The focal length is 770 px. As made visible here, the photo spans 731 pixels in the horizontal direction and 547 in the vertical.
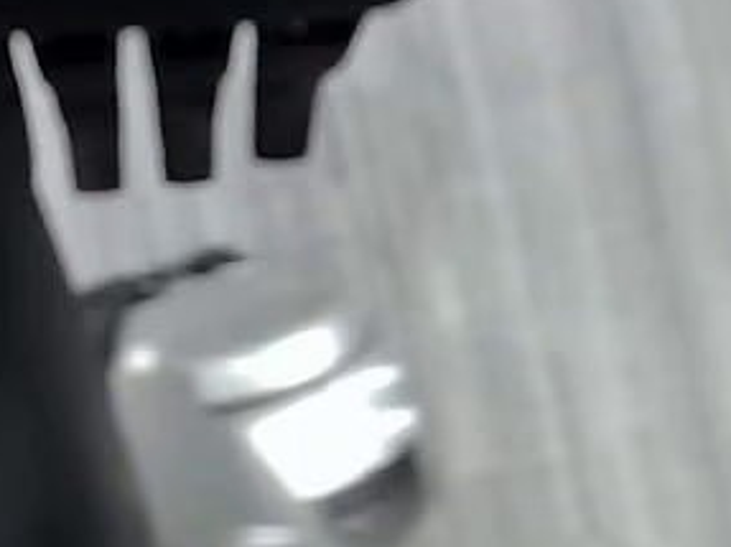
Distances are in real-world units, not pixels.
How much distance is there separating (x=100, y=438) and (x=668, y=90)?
75.7cm

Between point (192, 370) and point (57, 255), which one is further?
point (192, 370)

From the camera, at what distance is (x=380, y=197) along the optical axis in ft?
2.368

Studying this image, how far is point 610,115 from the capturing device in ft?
2.481

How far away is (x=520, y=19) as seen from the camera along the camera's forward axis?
0.730 metres

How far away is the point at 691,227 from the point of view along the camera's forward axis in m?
0.786

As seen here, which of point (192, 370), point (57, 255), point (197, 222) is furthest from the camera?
point (197, 222)

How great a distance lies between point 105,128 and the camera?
0.369ft

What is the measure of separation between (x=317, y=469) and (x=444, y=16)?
1.841 feet

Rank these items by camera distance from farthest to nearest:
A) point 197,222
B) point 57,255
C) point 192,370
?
point 197,222, point 192,370, point 57,255

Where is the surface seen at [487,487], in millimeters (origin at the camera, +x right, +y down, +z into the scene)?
(101, 188, 764)

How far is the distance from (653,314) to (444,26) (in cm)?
32.0

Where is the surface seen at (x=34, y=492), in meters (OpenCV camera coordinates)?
(-0.041, 0.027, 0.093)

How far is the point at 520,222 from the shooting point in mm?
751

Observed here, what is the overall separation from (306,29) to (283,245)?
59.9 cm

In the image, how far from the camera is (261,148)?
0.478 feet

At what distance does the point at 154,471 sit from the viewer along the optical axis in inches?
9.48

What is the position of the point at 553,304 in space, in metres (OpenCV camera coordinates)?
(0.163, 0.024, 0.765)

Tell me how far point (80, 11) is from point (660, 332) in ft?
2.554

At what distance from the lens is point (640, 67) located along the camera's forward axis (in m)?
0.759

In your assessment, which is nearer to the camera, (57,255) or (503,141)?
(57,255)

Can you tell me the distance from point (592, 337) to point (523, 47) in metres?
0.270

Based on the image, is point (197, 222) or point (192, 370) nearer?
point (192, 370)
